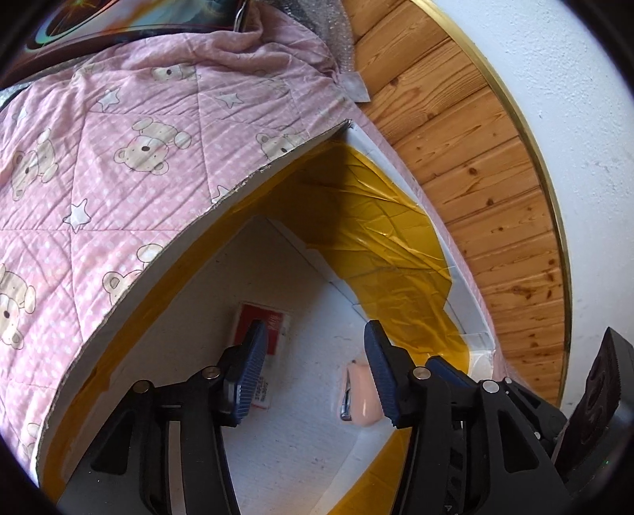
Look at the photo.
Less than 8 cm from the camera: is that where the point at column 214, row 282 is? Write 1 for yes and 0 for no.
0
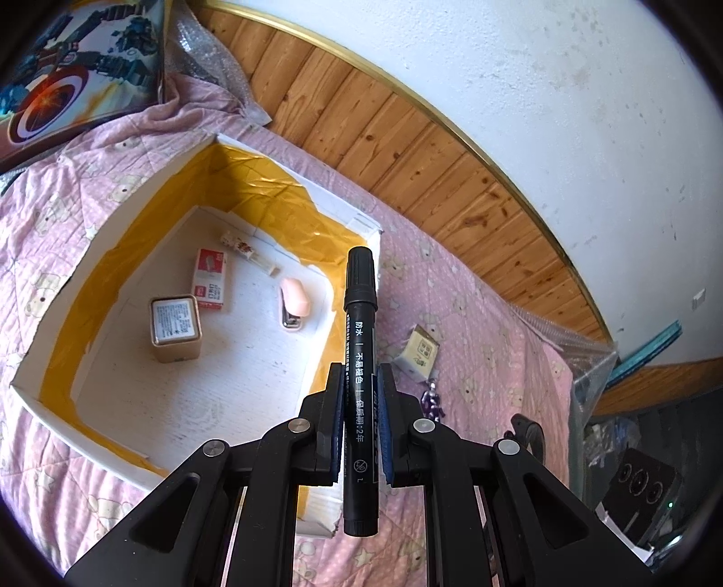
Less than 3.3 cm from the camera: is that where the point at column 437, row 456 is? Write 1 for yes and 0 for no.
0
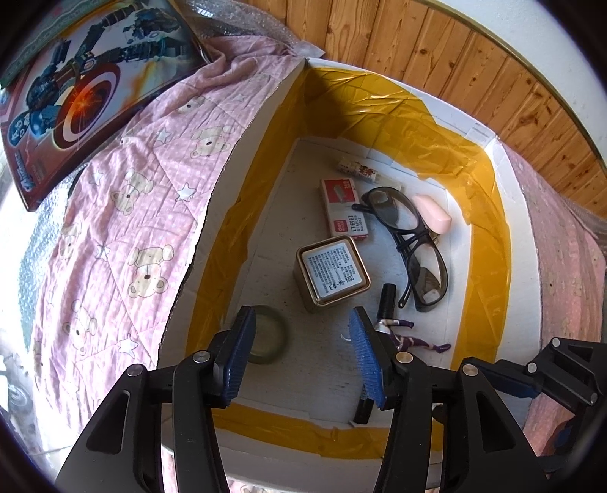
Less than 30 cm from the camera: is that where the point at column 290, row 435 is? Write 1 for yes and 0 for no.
1
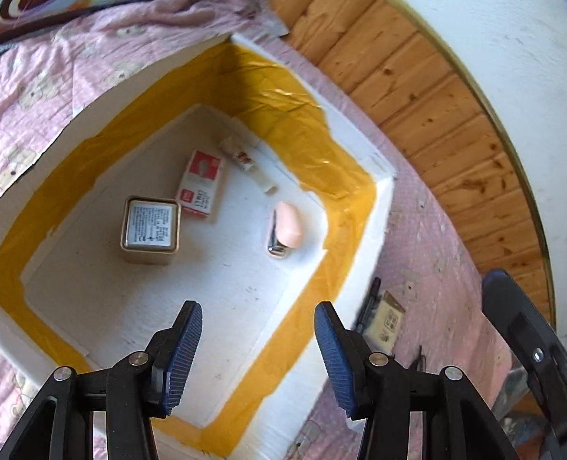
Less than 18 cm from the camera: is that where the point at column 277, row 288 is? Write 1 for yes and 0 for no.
0
